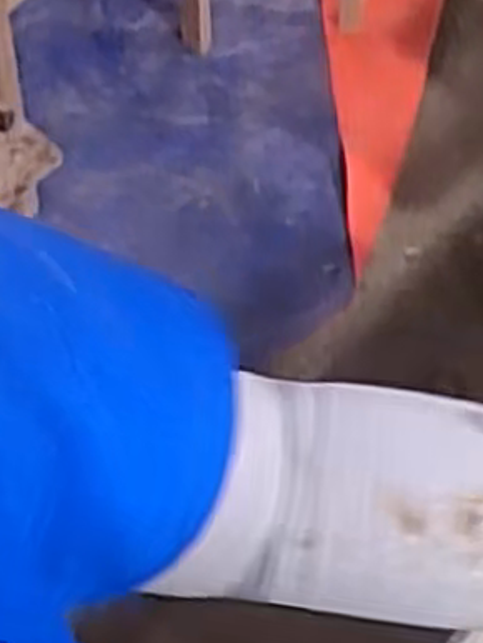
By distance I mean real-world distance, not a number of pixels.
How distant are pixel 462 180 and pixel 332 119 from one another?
252mm

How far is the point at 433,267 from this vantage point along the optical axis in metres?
1.755

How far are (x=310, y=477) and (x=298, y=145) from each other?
150.1cm

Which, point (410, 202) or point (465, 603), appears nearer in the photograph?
point (465, 603)

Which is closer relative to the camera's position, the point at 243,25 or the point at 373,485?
the point at 373,485

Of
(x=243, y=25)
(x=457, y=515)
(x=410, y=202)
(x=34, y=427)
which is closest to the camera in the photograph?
(x=34, y=427)

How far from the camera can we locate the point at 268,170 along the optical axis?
185.5 centimetres

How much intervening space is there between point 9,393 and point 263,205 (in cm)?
155.1

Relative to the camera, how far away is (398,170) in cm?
184.9

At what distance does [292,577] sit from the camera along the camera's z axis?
16.65 inches

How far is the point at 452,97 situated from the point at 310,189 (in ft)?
1.019

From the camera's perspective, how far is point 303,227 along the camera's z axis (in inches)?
69.51

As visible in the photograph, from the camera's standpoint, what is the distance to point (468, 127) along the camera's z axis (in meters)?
1.874

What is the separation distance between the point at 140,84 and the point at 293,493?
1638 millimetres

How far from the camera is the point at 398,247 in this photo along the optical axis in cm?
177.6

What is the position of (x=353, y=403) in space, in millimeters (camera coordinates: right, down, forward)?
(41, 29, 426)

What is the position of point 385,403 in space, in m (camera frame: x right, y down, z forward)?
(0.053, 0.029, 0.425)

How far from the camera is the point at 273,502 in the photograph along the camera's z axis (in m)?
0.409

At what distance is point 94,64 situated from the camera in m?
1.972

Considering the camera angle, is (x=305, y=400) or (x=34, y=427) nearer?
(x=34, y=427)

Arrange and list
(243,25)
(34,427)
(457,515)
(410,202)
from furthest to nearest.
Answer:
(243,25) > (410,202) > (457,515) > (34,427)

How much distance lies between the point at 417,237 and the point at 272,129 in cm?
31.4

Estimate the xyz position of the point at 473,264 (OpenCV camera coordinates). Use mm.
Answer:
(356, -89, 1750)
